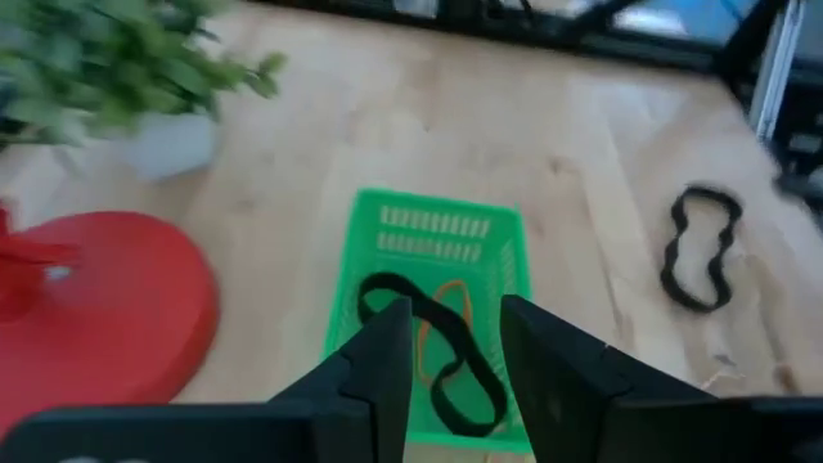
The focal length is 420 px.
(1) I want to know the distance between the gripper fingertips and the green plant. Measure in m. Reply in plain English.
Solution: The distance from the fingertips to the green plant is 0.242 metres.
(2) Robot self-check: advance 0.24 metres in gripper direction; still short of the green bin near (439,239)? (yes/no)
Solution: no
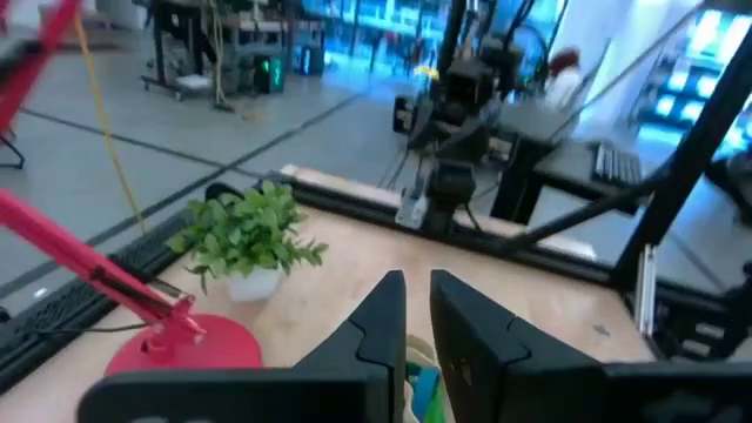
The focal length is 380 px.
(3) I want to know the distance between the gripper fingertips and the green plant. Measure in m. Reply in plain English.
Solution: The distance from the fingertips to the green plant is 0.355 metres.
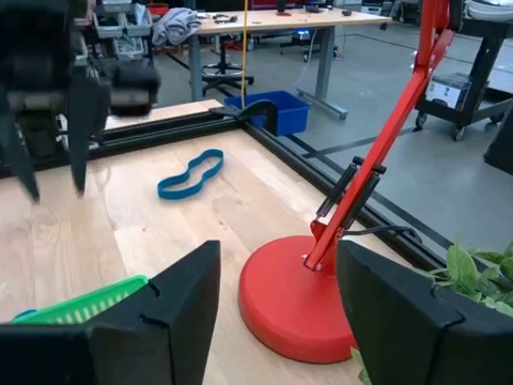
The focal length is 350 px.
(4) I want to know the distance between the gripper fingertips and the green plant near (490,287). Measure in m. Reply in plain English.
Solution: The distance from the fingertips to the green plant near (490,287) is 0.149 metres.
